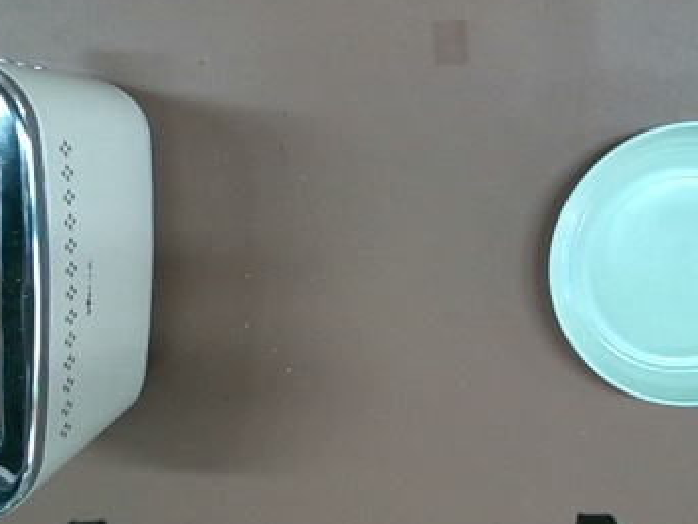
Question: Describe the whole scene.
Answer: A cream appliance with a shiny metal top, which looks like a toaster, sits at the left edge of a plain brownish-grey surface. A round, pale dish is partly visible at the right edge. The surface between them is mostly bare, with a few small specks and a faint square mark near the top.

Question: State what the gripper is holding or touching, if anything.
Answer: Nothing that can be seen.

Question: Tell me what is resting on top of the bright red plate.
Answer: The plate is pale mint green, and its visible part is empty.

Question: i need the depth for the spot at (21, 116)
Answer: About 39.3 cm.

